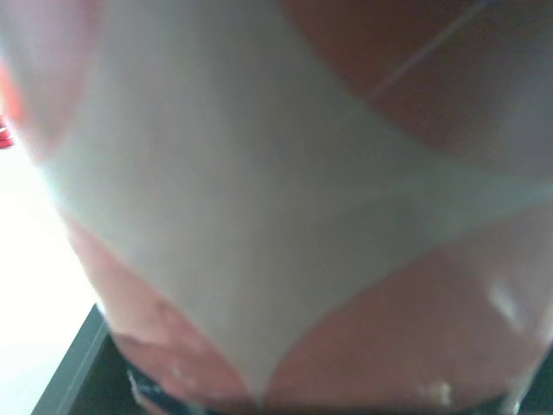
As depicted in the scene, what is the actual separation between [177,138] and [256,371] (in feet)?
0.151

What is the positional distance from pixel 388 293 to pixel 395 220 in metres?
0.014

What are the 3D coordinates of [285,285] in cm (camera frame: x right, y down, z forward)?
(0.1, 1.4, 6.1)

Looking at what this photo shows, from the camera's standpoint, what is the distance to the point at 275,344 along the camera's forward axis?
0.211 ft

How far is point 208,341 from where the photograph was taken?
0.216 feet

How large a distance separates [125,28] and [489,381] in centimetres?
9.5

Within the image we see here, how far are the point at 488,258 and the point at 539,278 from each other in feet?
0.048

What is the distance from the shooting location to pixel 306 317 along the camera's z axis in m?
0.063

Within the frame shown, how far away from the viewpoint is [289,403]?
67 mm

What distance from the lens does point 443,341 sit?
66 mm

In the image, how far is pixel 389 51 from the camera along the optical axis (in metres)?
0.051

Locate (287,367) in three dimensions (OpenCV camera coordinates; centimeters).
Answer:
(0.2, 3.1, 6.5)

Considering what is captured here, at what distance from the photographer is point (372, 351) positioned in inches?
2.54

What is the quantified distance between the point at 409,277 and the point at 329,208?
0.069 feet

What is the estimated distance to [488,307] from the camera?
68 mm

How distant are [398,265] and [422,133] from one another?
24mm

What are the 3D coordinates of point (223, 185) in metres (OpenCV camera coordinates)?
(-0.009, -0.004, 0.055)

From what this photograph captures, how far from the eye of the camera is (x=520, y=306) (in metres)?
0.071
